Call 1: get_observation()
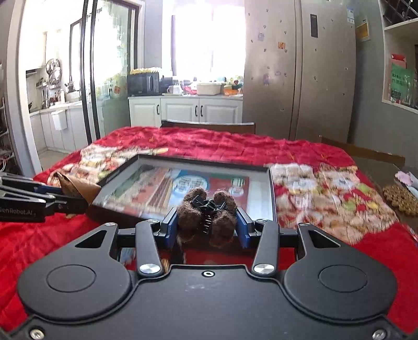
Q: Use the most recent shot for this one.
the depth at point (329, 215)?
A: That's 11.9 in.
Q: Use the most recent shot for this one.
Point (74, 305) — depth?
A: About 1.2 in from the camera.
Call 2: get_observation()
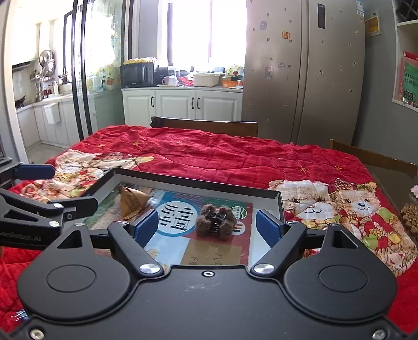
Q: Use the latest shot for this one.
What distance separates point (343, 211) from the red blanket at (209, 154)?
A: Just about 13.7 in.
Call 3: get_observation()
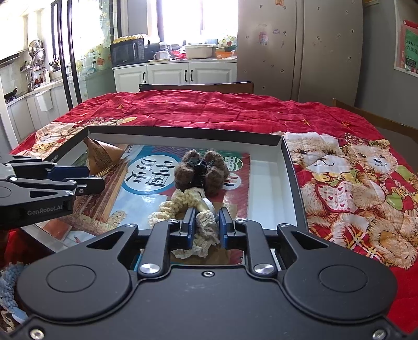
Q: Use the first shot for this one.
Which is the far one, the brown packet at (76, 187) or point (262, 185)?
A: Point (262, 185) is the more distant one.
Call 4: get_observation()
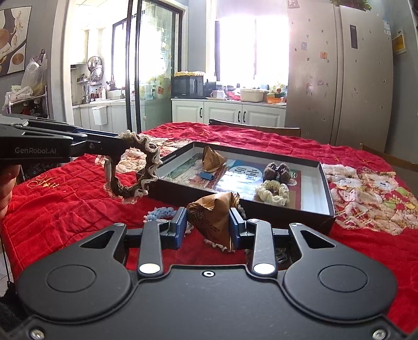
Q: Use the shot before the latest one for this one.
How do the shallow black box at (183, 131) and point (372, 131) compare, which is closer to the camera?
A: The shallow black box at (183, 131) is closer.
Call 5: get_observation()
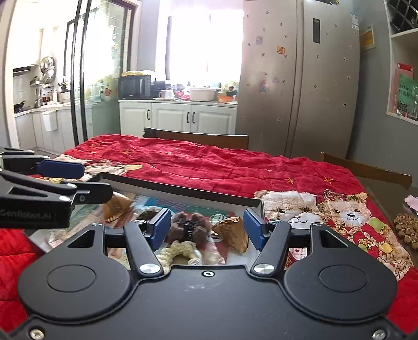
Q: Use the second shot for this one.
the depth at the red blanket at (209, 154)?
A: About 19.7 in.
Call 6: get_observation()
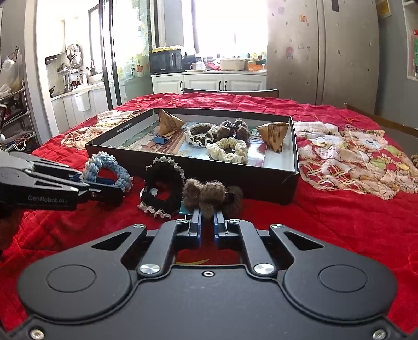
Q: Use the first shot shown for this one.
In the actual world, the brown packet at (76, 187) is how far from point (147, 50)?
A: Around 102.3 in.
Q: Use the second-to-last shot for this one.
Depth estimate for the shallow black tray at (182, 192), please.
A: It's roughly 13.1 in from the lens.
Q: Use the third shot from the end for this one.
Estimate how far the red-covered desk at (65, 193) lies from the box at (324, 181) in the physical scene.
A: 19.9 in or so.
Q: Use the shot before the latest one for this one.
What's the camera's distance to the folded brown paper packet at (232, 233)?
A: Depth: 9.8 in.
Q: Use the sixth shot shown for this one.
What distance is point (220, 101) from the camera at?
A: 24.2 in, roughly.
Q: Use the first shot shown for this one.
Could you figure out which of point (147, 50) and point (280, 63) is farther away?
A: Point (147, 50) is deeper.
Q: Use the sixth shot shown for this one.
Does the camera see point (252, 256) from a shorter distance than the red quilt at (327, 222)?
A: Yes.
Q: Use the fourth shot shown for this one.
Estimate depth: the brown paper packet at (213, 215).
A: That's 5.0 in.
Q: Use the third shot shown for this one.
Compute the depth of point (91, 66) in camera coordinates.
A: 64.8 in.
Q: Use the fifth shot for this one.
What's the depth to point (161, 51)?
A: The camera is 81.0 in from point (161, 51).
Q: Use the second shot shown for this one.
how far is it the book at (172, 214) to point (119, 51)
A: That's roughly 93.8 in.
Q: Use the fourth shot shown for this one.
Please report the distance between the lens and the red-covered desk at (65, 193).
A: I'd say 12.4 in.
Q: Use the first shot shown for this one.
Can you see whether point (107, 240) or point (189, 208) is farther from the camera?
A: Looks like point (189, 208).
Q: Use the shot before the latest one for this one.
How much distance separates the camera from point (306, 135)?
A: I'd estimate 50.2 in.
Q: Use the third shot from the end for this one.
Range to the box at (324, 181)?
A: Its depth is about 12.4 in.
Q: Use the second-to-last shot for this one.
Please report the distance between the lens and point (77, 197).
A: Roughly 4.9 in from the viewpoint.
